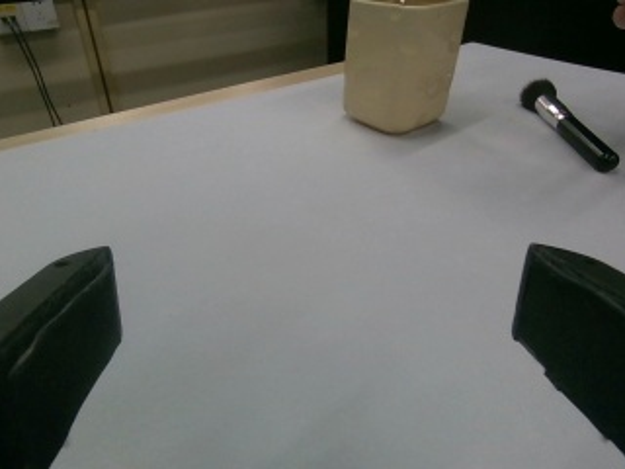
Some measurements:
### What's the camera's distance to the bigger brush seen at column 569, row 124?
It's about 39.5 cm away.

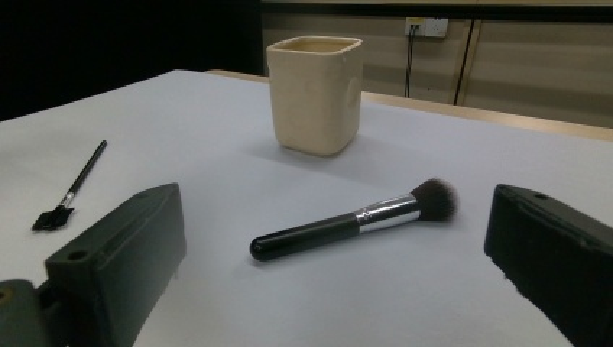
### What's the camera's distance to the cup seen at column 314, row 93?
It's about 29.6 cm away.

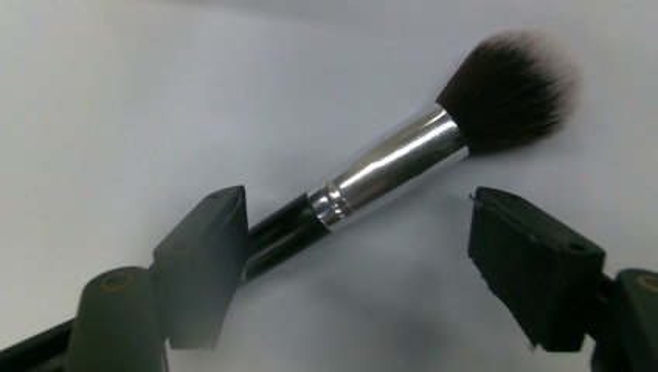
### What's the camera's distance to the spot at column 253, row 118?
It's about 13.0 cm away.

